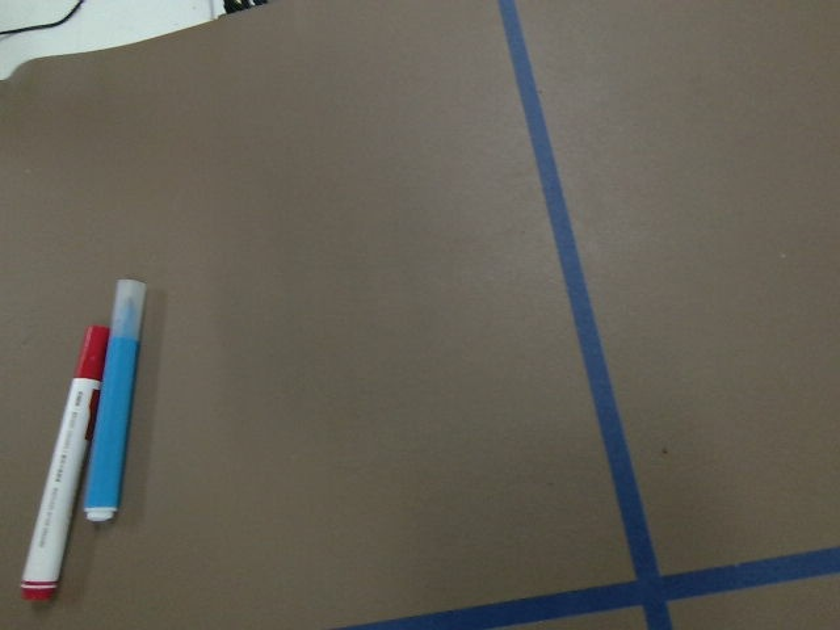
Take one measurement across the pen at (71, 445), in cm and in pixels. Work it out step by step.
Actual size ≈ 14.7 cm
Endpoints: (35, 598), (100, 328)
Size in pixels = √((100 - 35)² + (598 - 328)²) = 278 px
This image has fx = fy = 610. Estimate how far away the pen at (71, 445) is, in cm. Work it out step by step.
Distance = focal length · actual size / size in pixels = 610 · 14.7 / 278 = 32.3 cm
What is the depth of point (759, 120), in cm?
33.2
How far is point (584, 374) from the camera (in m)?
0.304
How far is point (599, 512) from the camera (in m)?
0.283
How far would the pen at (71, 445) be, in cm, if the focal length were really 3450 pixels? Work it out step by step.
Distance = focal length · actual size / size in pixels = 3450 · 14.7 / 278 = 182.4 cm
